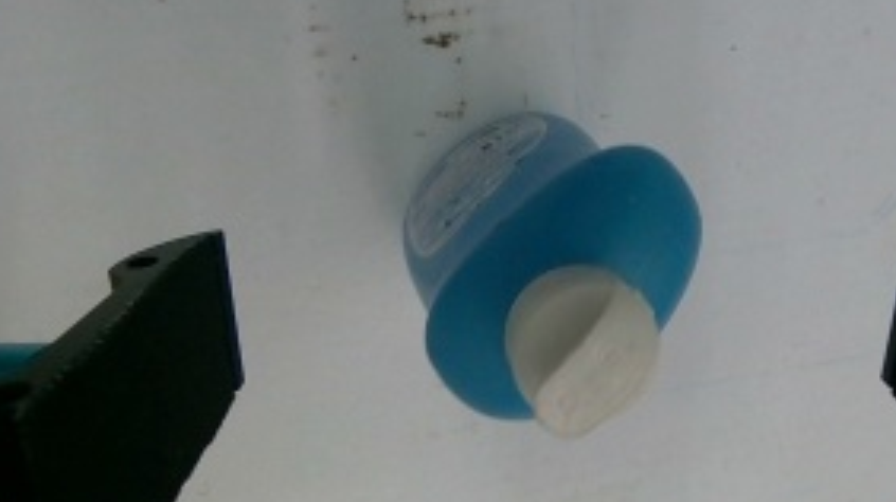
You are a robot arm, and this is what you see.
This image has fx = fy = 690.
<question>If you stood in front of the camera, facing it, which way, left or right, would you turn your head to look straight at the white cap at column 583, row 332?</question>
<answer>Left.</answer>
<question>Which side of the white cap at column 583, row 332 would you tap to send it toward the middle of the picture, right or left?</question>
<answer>Right.</answer>
